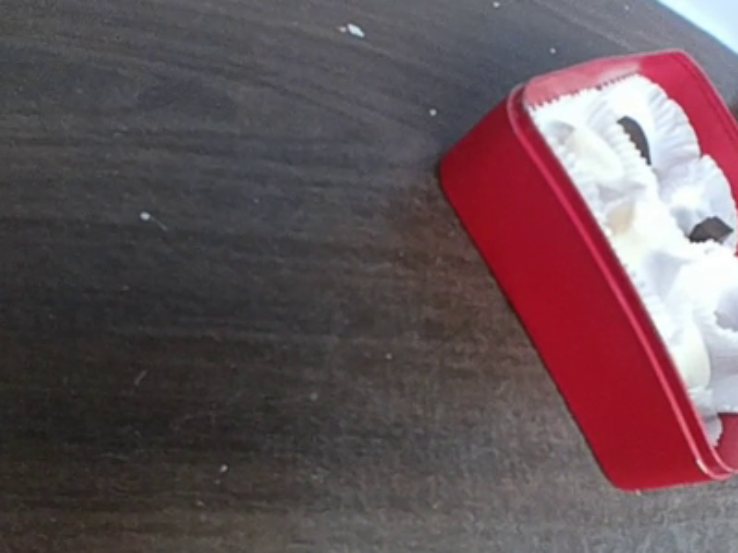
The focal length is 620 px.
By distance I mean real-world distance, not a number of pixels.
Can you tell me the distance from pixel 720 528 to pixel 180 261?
0.301m

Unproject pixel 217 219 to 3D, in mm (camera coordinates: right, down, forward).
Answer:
(-54, -21, 220)

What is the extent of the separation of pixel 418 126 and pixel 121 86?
131 millimetres

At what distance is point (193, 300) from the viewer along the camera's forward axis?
0.674 feet

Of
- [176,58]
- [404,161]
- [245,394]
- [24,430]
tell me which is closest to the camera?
[24,430]

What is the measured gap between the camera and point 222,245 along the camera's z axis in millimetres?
218

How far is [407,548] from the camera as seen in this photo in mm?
206

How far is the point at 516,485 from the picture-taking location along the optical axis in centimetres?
23.5

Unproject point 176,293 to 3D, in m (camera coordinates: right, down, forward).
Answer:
(-0.065, 0.005, 0.204)

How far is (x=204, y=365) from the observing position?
19.9 cm

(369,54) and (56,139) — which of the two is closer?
(56,139)

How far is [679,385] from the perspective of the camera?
0.212 metres

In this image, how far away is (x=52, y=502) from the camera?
0.163 m

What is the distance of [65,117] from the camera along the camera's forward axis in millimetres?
208

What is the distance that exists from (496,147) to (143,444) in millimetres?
169

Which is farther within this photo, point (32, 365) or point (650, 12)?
point (650, 12)

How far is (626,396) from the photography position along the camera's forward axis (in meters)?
0.231

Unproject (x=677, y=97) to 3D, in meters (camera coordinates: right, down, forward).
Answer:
(0.183, -0.113, 0.336)

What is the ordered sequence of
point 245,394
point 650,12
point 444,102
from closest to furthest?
point 245,394 < point 444,102 < point 650,12

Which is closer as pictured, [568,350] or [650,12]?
[568,350]

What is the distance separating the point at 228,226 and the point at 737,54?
21.41 inches

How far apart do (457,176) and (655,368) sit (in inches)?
4.44

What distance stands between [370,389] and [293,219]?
0.229 ft
